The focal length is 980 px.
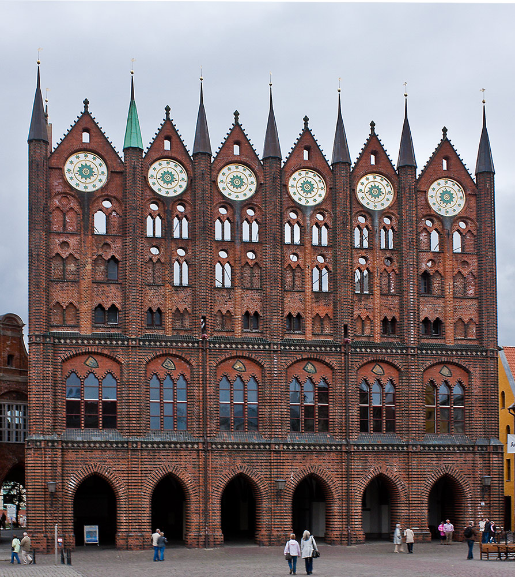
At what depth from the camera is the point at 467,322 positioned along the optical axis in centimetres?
5853

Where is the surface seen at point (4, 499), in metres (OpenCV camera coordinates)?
(-20.33, 16.91, 78.62)

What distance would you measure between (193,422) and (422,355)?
14052 mm

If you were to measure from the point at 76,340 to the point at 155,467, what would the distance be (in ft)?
26.2

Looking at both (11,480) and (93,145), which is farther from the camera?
(11,480)

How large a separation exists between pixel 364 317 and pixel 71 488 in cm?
1923

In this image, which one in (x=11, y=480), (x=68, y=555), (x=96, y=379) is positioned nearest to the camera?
(x=68, y=555)

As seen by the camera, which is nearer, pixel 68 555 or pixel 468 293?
pixel 68 555

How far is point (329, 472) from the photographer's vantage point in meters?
54.9

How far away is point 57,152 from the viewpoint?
54.4m

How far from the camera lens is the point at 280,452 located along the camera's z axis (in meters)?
54.2

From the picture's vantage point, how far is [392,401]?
57.1m

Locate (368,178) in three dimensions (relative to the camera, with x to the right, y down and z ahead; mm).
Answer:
(6639, -6570, 58625)

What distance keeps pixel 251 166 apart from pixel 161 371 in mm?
12984

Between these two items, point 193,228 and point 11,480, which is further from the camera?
point 11,480

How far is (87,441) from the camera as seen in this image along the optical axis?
51500 millimetres

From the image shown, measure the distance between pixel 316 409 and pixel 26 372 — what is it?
1918 cm

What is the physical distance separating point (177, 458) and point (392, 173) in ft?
69.8

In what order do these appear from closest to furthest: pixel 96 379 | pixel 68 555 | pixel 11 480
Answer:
pixel 68 555 → pixel 96 379 → pixel 11 480

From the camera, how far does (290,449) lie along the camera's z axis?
5441 centimetres

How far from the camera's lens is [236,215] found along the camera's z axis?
2215 inches

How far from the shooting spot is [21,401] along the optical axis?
202 ft

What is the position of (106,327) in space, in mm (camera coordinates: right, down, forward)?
(-8233, 2117, 53312)
